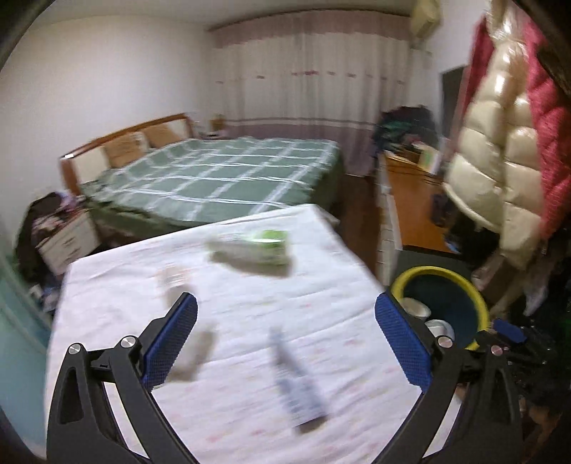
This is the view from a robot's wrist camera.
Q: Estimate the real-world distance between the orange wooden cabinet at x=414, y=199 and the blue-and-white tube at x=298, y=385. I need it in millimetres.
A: They're about 1121 mm apart.
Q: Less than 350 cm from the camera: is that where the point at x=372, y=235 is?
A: Yes
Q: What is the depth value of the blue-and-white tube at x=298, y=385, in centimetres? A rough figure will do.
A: The blue-and-white tube at x=298, y=385 sits about 21 cm away.
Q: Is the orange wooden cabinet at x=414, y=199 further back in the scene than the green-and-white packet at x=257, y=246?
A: Yes
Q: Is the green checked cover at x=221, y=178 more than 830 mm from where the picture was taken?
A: Yes
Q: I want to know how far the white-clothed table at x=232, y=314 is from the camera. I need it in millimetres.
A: It's 304 mm away.
